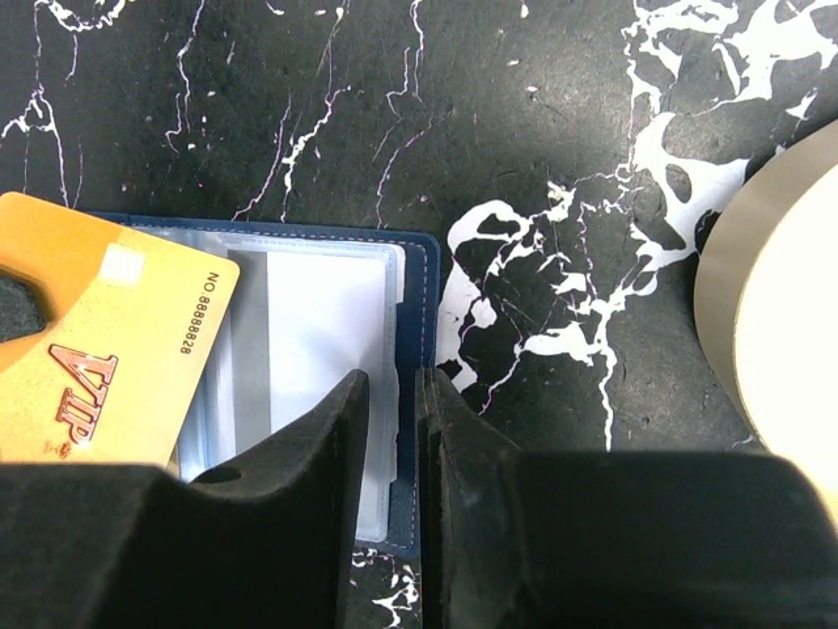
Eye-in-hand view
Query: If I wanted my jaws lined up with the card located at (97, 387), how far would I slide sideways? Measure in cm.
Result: Just about 7.7 cm to the left.
